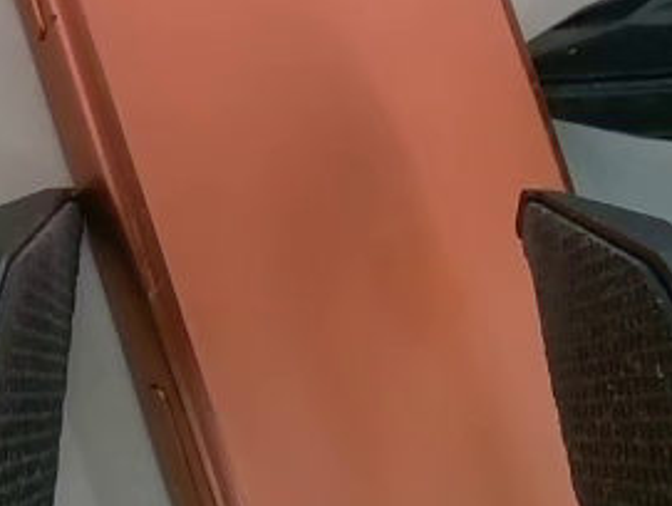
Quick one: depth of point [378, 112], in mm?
122 mm.
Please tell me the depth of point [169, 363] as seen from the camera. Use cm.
9.9 cm.
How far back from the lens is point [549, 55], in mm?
146 mm.
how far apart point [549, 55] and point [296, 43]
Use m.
0.046 m.
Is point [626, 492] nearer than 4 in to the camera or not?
Yes.
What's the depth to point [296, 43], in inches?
4.6 in.
